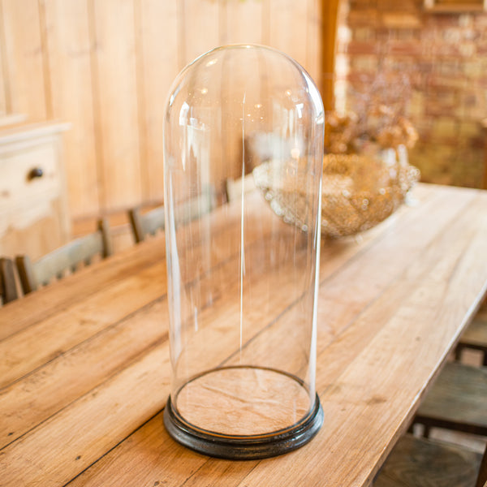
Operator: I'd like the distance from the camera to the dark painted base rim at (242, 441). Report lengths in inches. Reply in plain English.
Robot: In camera coordinates, the dark painted base rim at (242, 441) has a depth of 56.2 inches.
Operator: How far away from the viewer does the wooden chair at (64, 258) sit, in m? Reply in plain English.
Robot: From the lens, the wooden chair at (64, 258) is about 2.057 metres away.
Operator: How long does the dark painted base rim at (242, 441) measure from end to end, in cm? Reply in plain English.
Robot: The physical length of the dark painted base rim at (242, 441) comes to roughly 21.7 centimetres.
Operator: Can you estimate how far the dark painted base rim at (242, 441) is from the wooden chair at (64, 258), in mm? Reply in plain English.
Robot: The direct distance between the wooden chair at (64, 258) and the dark painted base rim at (242, 441) works out to 782 millimetres.
